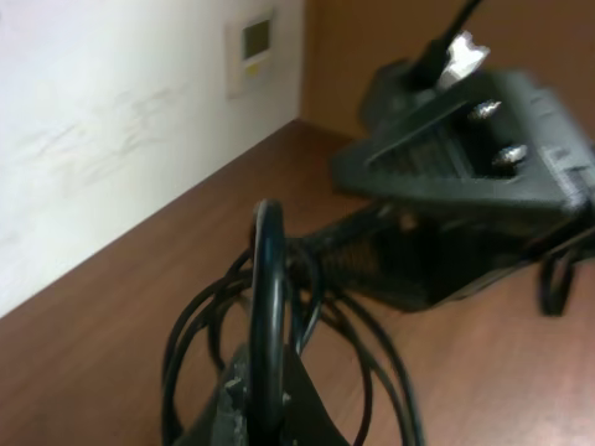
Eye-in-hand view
[INFO] far object the point at column 557, row 340 vs the point at column 339, row 166: The point at column 557, row 340.
[INFO] the point at column 35, row 74 minus the point at column 460, row 155 depth: 27 cm.
[INFO] the point at column 226, row 236 depth: 64 cm.
[INFO] the point at column 107, row 248 camera distance: 60 cm.
[INFO] distance camera to the point at column 156, row 330: 50 cm.
[INFO] estimated 3D distance, the point at column 339, row 166 to the point at column 226, row 236: 51 cm.
[INFO] the point at column 35, row 74–the point at column 156, row 330 distance: 33 cm.
